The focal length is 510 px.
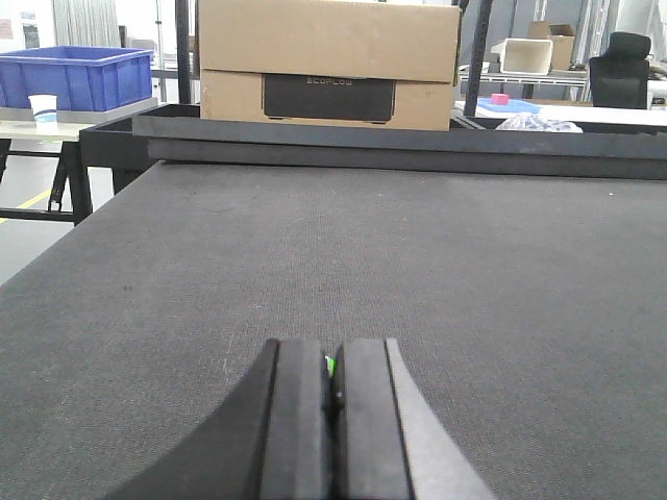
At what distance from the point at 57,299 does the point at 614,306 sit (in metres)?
0.514

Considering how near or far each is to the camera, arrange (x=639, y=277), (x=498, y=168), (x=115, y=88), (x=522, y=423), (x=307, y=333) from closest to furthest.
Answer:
(x=522, y=423) → (x=307, y=333) → (x=639, y=277) → (x=498, y=168) → (x=115, y=88)

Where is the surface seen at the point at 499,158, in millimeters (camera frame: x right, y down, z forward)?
(326, -124, 947)

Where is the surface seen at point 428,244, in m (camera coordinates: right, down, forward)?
(0.128, 0.022, 0.617)

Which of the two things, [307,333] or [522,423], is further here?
[307,333]

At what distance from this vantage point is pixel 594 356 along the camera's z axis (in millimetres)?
409

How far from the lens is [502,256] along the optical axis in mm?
592

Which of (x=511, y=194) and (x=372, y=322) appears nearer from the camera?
(x=372, y=322)

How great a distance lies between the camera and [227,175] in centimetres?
87.6

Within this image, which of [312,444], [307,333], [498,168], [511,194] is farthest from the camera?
[498,168]

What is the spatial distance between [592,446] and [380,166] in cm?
68.0

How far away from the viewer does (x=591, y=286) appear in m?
0.528

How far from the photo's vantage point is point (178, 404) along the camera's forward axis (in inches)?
13.37

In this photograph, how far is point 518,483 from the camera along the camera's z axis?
0.288m

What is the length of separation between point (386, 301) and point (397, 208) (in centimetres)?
28.3

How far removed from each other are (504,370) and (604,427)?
0.073 metres

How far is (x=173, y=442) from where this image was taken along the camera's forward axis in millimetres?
311

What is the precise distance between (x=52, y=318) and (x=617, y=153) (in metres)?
0.938

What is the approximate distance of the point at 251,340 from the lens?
1.348 ft

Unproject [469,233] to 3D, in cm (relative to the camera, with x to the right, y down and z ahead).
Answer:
(18.8, 1.0, 65.5)

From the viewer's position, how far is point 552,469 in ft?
0.981

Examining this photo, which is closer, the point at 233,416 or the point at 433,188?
the point at 233,416

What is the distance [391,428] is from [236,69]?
89.2cm
